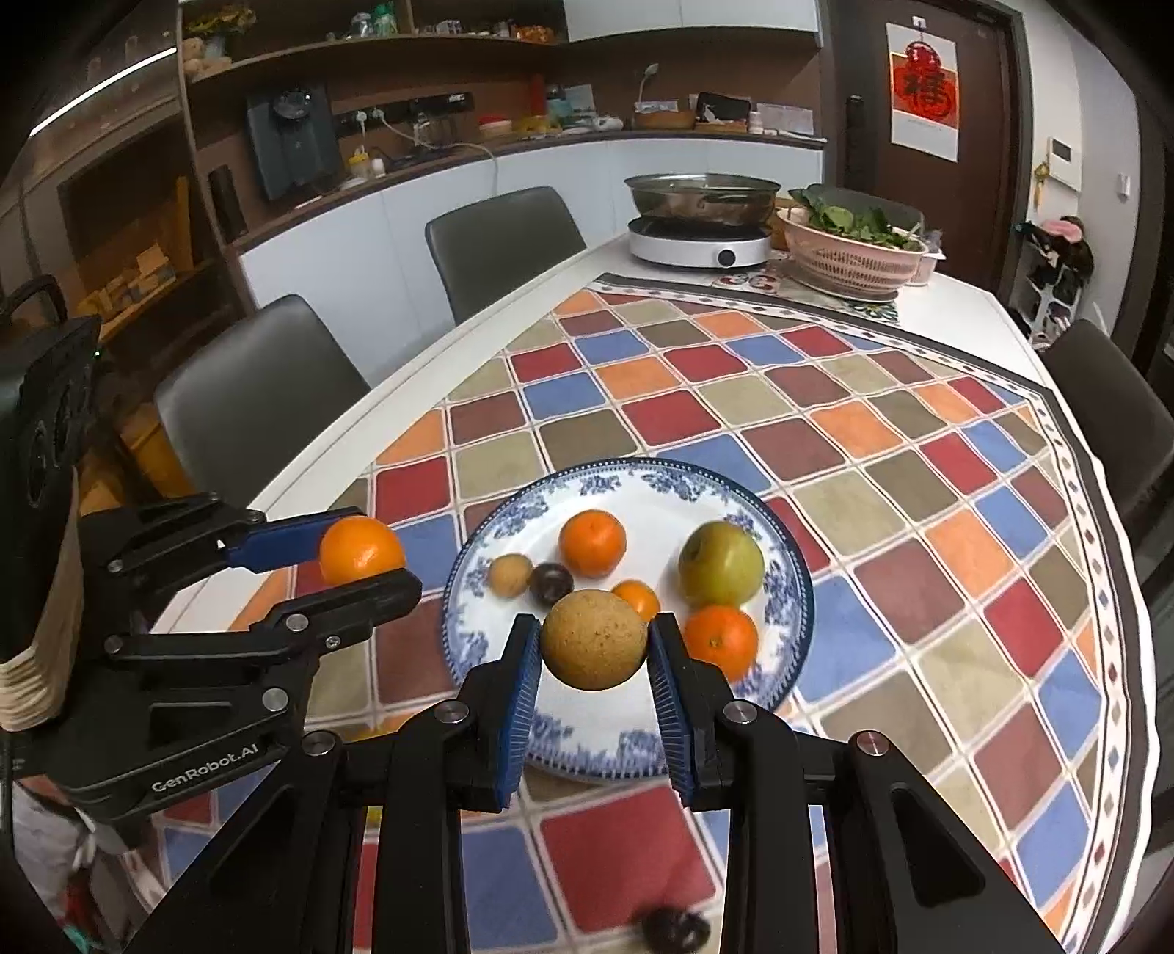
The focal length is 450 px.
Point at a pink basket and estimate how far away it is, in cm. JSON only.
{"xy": [845, 263], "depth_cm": 48.0}
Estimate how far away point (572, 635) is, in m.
0.102
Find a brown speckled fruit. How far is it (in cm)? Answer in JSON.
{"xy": [593, 637], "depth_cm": 10.1}
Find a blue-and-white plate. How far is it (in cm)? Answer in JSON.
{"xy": [605, 733], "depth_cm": 20.2}
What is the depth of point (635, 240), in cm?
64.8
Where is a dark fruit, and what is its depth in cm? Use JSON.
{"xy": [552, 581], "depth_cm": 24.9}
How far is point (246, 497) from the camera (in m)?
0.632
